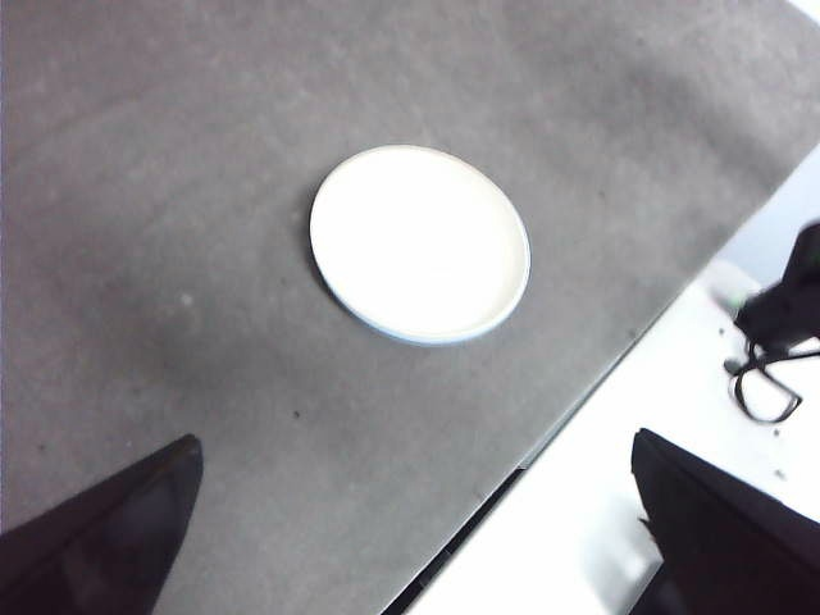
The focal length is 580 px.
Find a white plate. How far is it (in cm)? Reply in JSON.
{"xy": [419, 242], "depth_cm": 55.3}
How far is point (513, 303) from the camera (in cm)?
52.6
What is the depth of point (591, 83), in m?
0.699
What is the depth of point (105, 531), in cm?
9.1
